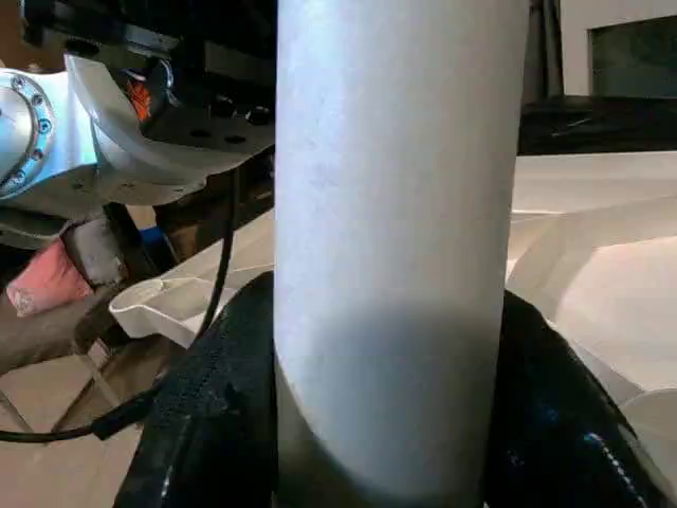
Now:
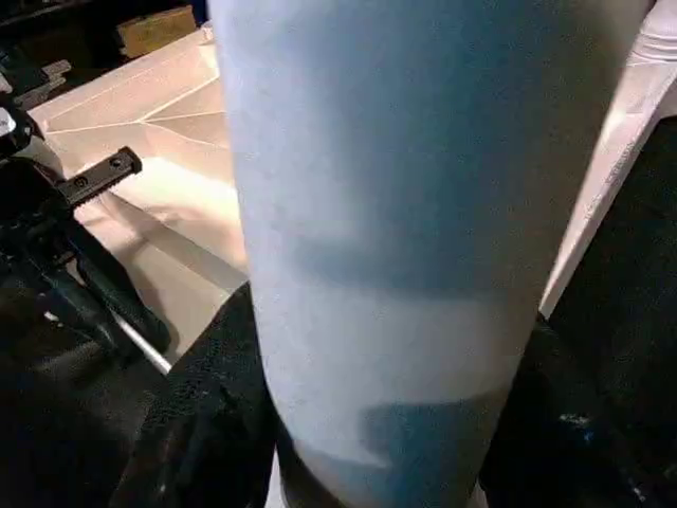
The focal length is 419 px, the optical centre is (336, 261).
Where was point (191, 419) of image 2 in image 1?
on the gripper
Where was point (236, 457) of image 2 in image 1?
on the gripper
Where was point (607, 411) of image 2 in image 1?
on the gripper
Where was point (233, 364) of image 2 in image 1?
on the gripper
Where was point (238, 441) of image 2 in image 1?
on the gripper
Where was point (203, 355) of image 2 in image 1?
on the gripper
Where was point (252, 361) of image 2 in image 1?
on the gripper
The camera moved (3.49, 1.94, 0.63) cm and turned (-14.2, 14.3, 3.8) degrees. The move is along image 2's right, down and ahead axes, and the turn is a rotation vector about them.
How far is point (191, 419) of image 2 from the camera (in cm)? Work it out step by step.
Same point in image 1: it moves with the camera, so can't triangulate
Depth by eye ≈ 6.1 cm
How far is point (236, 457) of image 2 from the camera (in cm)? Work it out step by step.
Same point in image 1: it moves with the camera, so can't triangulate
Depth by eye ≈ 6.6 cm
